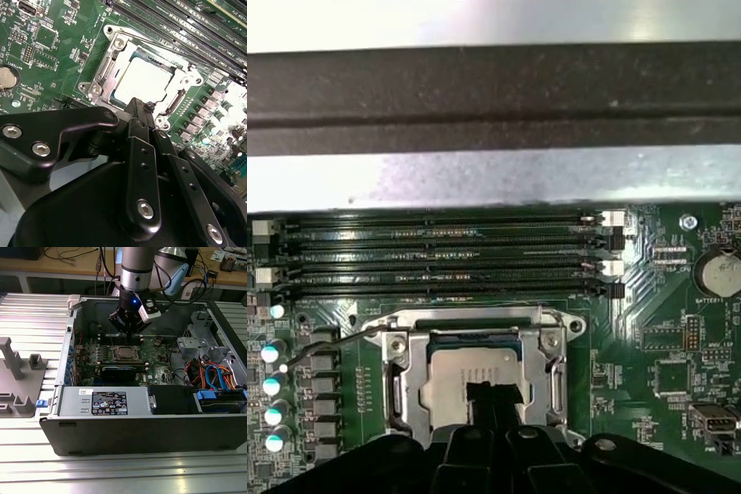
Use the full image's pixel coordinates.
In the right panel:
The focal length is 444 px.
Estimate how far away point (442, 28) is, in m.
0.22
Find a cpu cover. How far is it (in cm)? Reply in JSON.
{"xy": [477, 328], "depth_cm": 20.2}
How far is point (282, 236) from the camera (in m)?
0.19
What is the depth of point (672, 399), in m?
0.20
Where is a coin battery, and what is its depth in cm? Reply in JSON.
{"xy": [722, 274], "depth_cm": 19.6}
